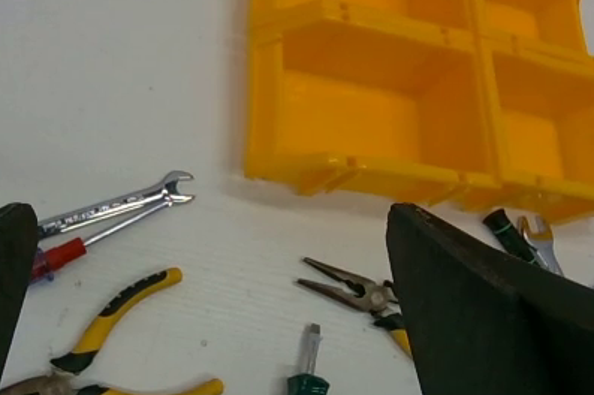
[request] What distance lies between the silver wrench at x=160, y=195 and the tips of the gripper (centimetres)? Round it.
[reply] Approximately 27cm.
